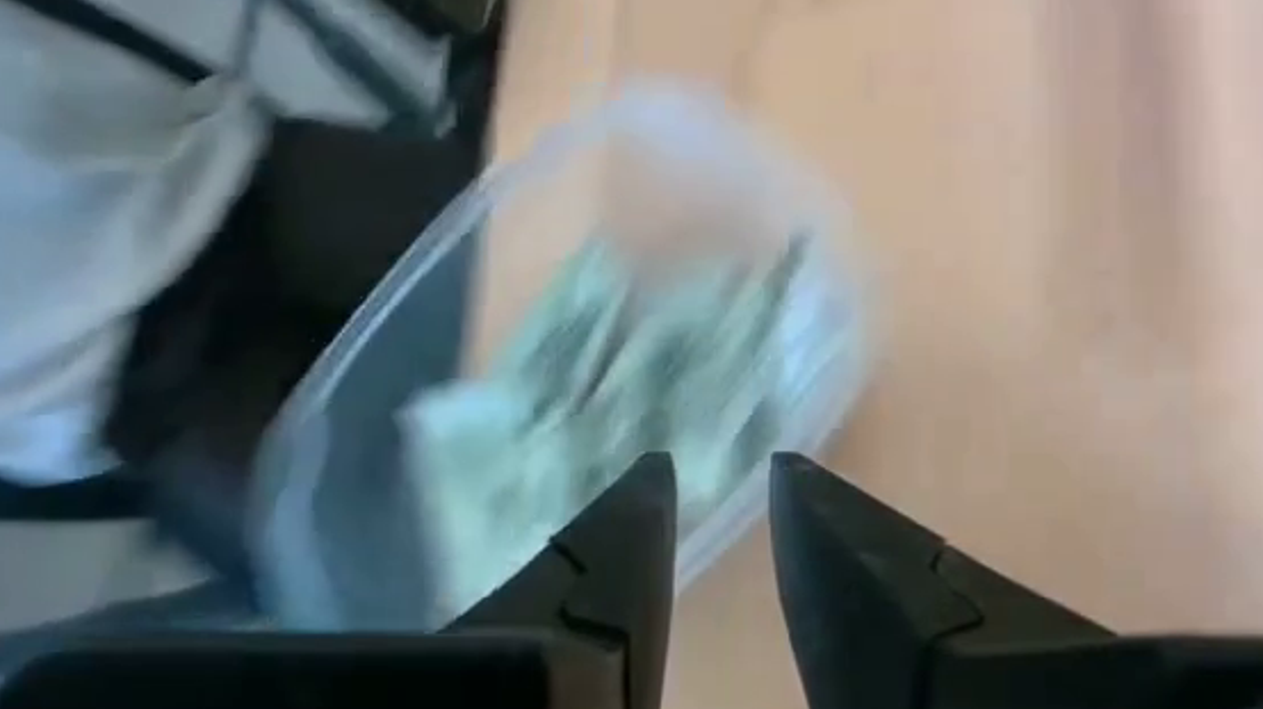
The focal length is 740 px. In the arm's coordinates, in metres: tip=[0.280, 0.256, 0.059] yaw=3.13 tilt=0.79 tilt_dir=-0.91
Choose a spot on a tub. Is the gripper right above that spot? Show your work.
Tub: pixel (821, 370)
Going straight down, the gripper lands at: (846, 496)
Gap right in the picture: about -0.001 m
Gap up in the picture: about 0.027 m
Picture right, in the arm's axes = (cos(yaw), sin(yaw)) = (cos(3.13), sin(3.13)) = (-1.000, 0.012)
Picture up, in the arm's axes = (-sin(yaw), cos(yaw)) = (-0.012, -1.000)
Move = gap right * picture right + gap up * picture up = -0.001 * (-1.000, 0.012) + 0.027 * (-0.012, -1.000) = (0.001, -0.027) m
Target = tip + move = (0.280, 0.256) + (0.001, -0.027) = (0.281, 0.229) m
Distance to move = sqrt(0.001^2 + (-0.027)^2) = 0.027 m
Lined up (within 0.02 m)? 0.027 >= 0.02, so no
